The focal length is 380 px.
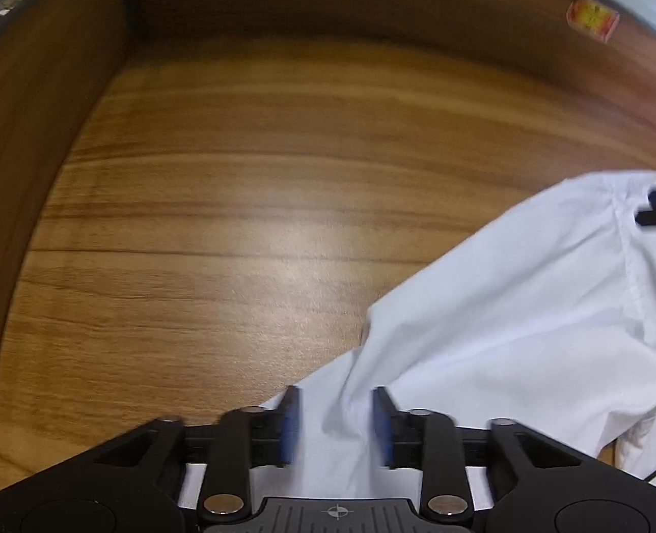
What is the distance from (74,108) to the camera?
0.757 ft

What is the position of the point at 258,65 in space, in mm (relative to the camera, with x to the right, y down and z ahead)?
(-61, -175, 293)

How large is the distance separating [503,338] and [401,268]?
7.0 centimetres

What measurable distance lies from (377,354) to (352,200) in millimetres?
108

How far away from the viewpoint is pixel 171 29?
312mm

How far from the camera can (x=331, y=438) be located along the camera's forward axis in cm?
14.9

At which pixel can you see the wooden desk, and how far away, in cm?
(250,233), 21.5 cm

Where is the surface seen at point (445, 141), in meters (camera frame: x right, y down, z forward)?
(0.087, -0.095, 0.265)

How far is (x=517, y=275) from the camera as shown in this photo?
18.4 centimetres

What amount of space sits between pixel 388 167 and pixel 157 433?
21.4cm

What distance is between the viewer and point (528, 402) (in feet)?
0.500

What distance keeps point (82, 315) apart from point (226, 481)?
0.172 meters

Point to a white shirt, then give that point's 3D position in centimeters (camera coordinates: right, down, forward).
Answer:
[520,315], at (9.9, 2.4, 17.6)

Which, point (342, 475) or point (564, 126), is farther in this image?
point (564, 126)

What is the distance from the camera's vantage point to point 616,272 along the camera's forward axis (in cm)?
19.5

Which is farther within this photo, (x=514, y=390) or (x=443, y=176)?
(x=443, y=176)

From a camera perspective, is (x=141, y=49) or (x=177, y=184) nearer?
(x=177, y=184)

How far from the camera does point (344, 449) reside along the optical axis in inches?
5.75

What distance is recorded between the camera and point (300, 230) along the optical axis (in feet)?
0.718
